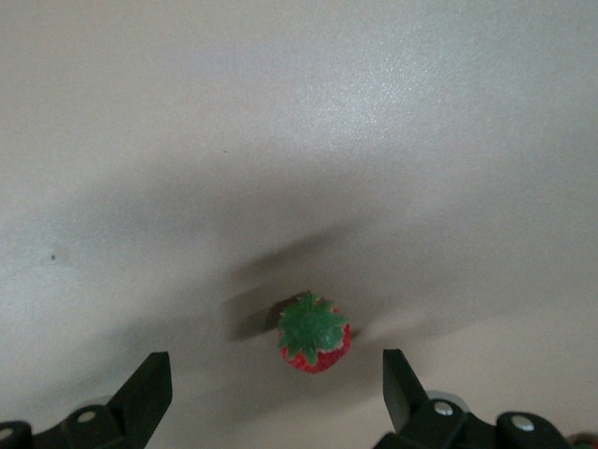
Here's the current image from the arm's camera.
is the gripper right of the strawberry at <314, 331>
Nope.
